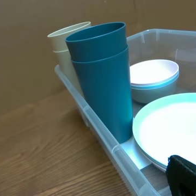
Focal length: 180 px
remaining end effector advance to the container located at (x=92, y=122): 100 millimetres.
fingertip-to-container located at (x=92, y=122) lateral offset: Right: 13 millimetres.
